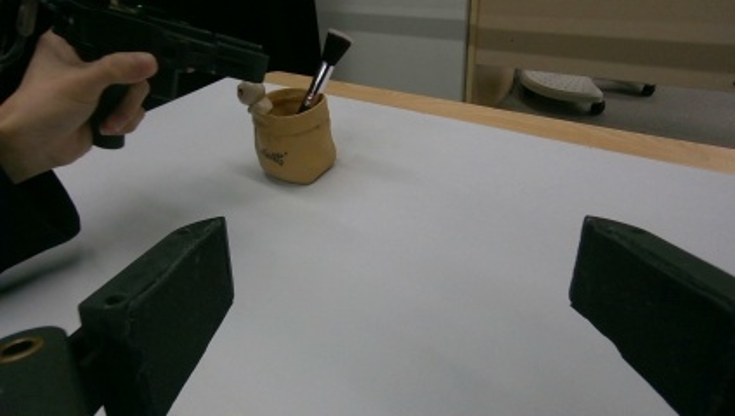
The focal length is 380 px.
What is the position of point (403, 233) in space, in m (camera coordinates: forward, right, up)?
(0.318, 0.031, -0.022)

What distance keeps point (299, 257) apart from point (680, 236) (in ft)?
0.970

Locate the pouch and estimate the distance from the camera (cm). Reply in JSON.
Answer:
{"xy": [295, 137], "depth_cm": 35.9}

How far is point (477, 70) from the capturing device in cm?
152.7

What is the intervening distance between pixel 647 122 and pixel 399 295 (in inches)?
73.20

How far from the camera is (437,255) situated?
0.294m

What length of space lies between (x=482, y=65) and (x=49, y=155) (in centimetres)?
148.5

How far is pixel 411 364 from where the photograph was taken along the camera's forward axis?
0.739 ft

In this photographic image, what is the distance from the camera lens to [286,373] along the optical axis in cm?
22.8

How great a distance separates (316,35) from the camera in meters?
1.521

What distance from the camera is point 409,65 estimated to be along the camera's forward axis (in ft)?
5.198

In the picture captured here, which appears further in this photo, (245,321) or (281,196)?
(281,196)

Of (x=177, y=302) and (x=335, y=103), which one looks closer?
(x=177, y=302)

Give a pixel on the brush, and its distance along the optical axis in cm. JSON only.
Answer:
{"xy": [325, 59], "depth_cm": 36.5}

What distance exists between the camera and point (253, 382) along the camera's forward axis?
225 mm

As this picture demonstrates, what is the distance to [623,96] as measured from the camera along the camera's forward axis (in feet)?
6.041

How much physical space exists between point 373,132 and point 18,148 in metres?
0.330

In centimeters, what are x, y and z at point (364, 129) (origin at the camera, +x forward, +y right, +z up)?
(47.8, -0.2, 9.9)

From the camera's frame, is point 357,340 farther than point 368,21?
No
